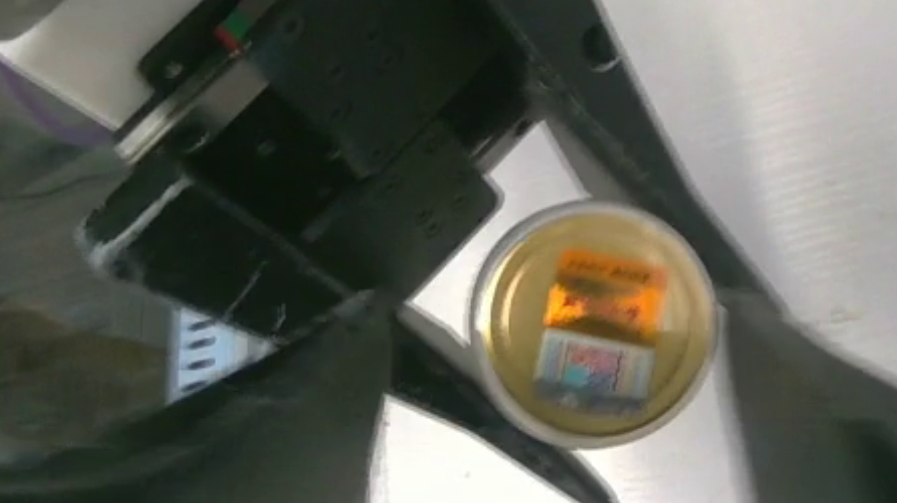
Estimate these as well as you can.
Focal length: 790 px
- the small round tan vial at (592,308)_width: 4 centimeters
- the small round tan vial at (592,308) camera depth: 13 centimeters
